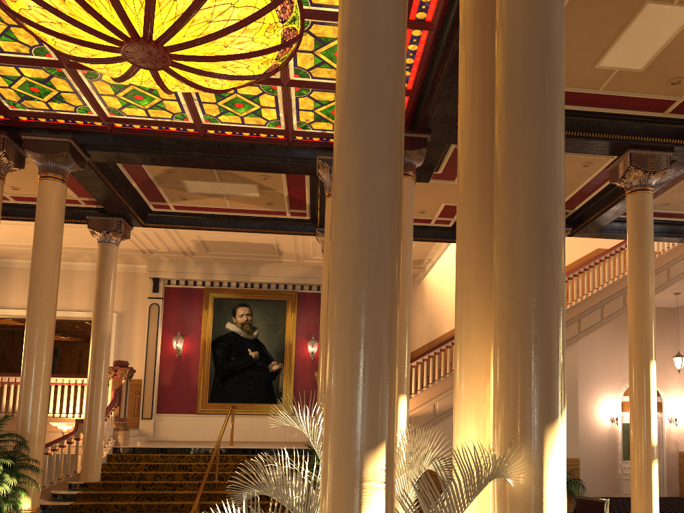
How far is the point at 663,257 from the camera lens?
13.6m

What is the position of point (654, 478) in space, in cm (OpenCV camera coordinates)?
(415, 287, 708)

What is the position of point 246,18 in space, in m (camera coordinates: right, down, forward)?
(-0.91, -2.17, 6.04)

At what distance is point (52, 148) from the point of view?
866 centimetres

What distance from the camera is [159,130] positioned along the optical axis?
904cm

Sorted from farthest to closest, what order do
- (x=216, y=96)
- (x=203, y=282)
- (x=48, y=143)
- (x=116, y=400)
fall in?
(x=203, y=282) → (x=116, y=400) → (x=48, y=143) → (x=216, y=96)

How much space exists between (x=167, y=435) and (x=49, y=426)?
3.86 metres

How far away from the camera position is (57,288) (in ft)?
27.6

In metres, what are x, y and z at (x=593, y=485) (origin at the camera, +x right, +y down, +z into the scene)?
(7.38, 6.57, 15.73)

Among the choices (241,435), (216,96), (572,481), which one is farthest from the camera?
(241,435)

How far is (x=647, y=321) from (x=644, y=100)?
2.84 meters

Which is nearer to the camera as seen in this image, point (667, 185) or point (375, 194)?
point (375, 194)

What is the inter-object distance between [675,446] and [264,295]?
1296cm

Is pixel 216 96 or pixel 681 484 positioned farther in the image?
pixel 681 484

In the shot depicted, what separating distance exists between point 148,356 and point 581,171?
460 inches

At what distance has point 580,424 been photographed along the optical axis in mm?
16212

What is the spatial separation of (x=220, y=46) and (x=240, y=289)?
1083cm

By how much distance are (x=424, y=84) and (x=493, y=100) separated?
12.3 feet

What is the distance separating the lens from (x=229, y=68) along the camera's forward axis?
21.9 feet

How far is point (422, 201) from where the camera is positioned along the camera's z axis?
11.2 meters

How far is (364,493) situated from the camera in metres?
2.44

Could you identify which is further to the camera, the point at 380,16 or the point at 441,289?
the point at 441,289

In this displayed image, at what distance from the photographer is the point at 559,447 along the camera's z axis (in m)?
2.55
